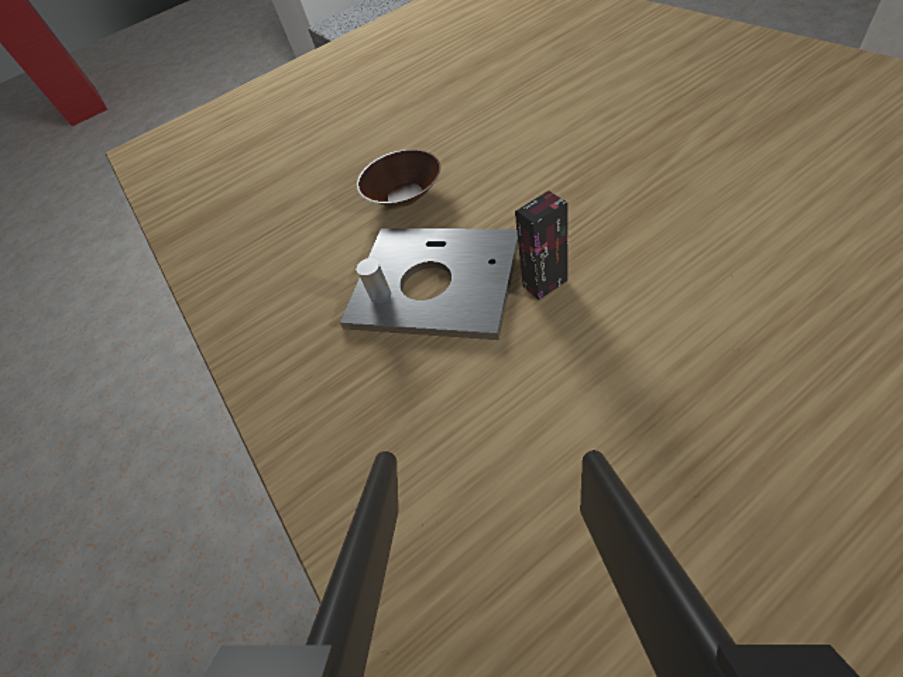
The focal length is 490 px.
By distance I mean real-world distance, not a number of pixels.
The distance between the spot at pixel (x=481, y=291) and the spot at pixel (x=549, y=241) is 3 in.
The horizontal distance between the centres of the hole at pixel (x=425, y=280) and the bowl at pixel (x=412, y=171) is 6 in.
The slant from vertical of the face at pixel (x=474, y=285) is 90°.
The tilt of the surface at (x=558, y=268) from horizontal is 90°.
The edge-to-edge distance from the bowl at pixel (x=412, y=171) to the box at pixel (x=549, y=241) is 6 in.
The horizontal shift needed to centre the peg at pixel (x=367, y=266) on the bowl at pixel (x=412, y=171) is 6 in.
